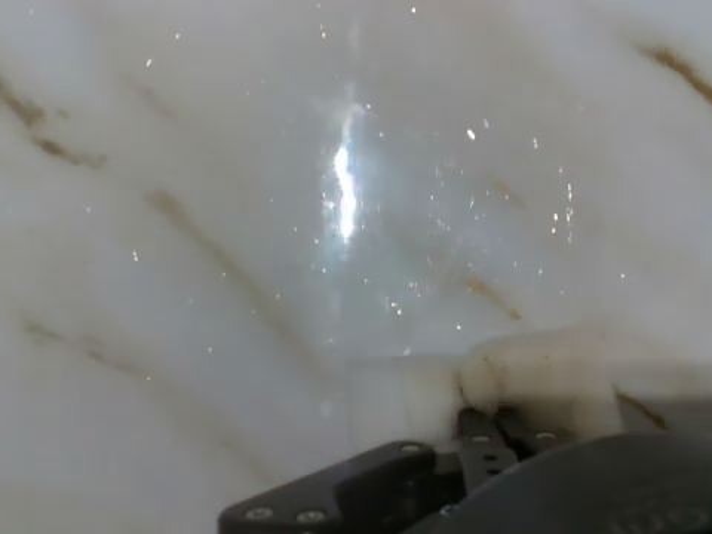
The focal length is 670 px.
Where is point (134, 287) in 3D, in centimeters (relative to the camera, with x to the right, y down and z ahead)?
(-7.8, 0.7, 23.9)

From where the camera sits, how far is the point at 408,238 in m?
0.23

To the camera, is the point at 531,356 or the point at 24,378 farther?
the point at 24,378

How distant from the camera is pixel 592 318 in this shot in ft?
0.73

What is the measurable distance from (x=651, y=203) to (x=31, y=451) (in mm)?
230

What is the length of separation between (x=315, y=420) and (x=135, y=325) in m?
0.07

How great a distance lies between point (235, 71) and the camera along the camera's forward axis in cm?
23.9

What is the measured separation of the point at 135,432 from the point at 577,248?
0.16 metres

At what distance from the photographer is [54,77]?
246 millimetres

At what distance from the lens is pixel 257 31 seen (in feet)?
0.78

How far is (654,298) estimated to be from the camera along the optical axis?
221 millimetres

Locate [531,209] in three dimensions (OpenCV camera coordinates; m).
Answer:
(0.060, -0.019, 0.226)

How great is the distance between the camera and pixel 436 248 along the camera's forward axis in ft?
0.75

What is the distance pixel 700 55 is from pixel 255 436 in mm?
198

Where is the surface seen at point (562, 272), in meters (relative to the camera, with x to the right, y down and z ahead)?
(0.070, 0.002, 0.224)

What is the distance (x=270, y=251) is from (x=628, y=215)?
12.2cm

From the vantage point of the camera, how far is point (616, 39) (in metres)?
0.23

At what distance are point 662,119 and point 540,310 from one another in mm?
76

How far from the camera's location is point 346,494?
0.11 m
